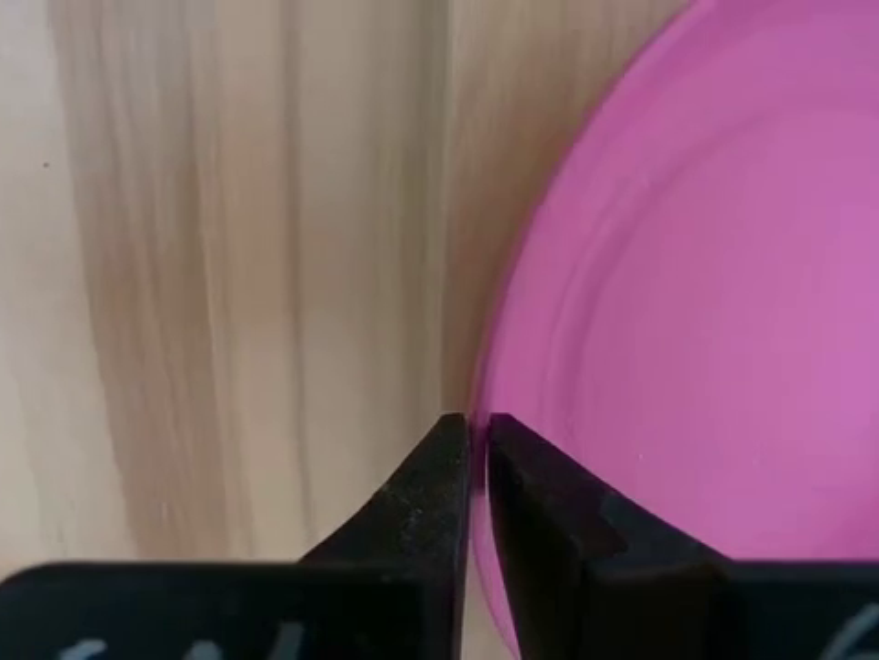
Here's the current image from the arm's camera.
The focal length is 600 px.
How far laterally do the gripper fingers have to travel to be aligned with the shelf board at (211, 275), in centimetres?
The lateral offset of the shelf board at (211, 275) from the gripper fingertips is 6.8 centimetres to the left.
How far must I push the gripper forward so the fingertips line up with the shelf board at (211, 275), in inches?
The remaining forward travel before the fingers are even with the shelf board at (211, 275) is 2.2 inches.
